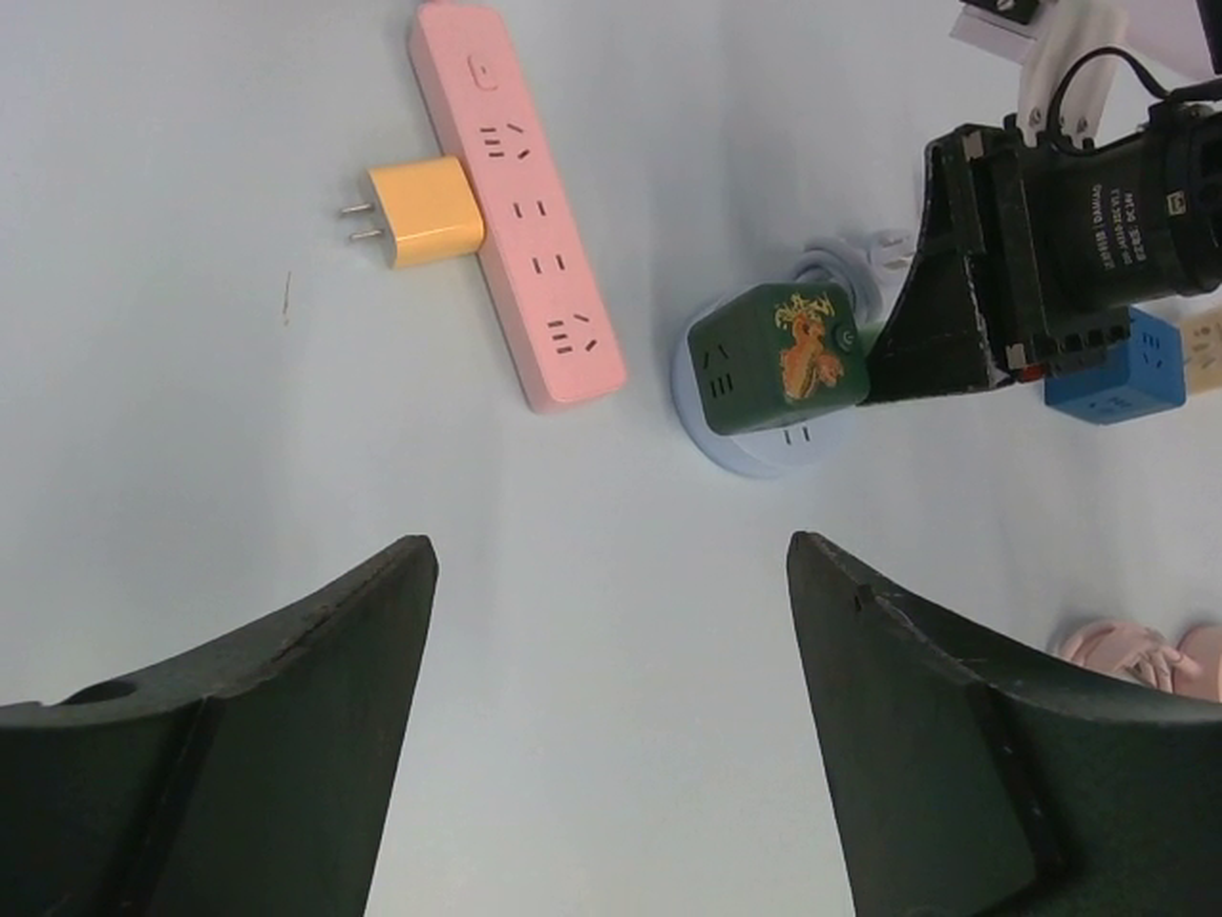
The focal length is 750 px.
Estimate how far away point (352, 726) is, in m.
0.10
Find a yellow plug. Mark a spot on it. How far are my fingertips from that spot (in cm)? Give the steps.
Where the fingertips would meet: at (608, 553), depth ≈ 14.9 cm
Yellow plug: at (422, 205), depth ≈ 33.5 cm
Forward = object depth − fingertip depth = 33.5 − 14.9 = 18.6 cm
Right of the fingertips ≈ -8.6 cm
Down from the fingertips ≈ -13.4 cm
Straight-line distance = √(forward² + right² + down²) = √(18.6² + (-8.6)² + (-13.4)²) = 24.5 cm
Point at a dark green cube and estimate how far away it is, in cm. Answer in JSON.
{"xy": [778, 354], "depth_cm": 31.9}
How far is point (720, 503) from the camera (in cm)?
39.6
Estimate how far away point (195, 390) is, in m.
0.31
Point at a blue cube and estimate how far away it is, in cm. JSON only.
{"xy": [1138, 383], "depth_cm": 47.5}
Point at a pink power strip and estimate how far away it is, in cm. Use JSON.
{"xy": [468, 71], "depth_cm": 35.6}
